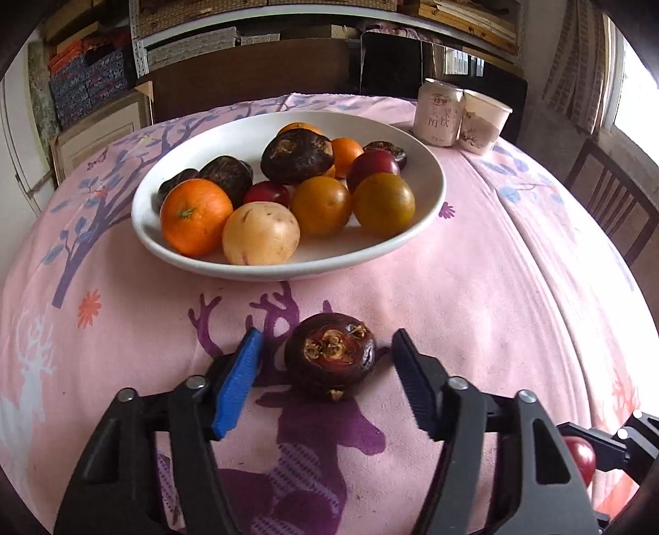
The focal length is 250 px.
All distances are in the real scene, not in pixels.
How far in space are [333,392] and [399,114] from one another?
440mm

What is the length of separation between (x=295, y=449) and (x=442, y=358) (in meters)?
0.087

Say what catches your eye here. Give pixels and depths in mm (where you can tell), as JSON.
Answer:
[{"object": "dark brown fruit", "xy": [331, 356], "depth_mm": 100}, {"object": "wooden chair", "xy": [609, 202]}, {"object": "white oval bowl", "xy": [428, 164], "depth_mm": 187}, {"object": "plum", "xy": [581, 457]}]

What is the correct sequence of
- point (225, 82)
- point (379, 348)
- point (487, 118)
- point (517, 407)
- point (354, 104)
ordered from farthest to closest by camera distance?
point (225, 82) > point (354, 104) > point (487, 118) > point (379, 348) > point (517, 407)

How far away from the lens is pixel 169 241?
0.121 meters

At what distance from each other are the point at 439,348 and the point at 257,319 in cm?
10.0

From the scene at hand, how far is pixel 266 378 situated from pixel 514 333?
0.489 ft

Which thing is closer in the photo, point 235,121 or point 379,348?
point 379,348

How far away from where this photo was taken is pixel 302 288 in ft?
0.476

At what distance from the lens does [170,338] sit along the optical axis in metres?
0.120

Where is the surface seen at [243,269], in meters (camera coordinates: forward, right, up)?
(0.106, -0.036, 0.001)

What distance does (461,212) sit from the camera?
197mm

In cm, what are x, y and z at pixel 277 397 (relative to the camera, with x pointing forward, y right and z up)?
(10.6, -2.3, -5.9)

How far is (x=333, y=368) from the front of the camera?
3.81 inches

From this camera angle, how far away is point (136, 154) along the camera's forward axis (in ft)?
0.923

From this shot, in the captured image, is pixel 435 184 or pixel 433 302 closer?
pixel 433 302

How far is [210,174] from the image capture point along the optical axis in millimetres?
143

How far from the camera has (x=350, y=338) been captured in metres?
0.106
